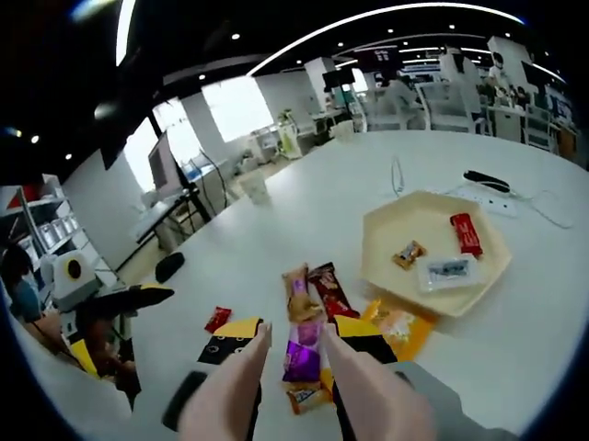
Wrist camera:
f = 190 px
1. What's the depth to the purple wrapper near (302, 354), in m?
0.158 m
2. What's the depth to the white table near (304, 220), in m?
0.384 m
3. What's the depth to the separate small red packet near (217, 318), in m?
0.236 m
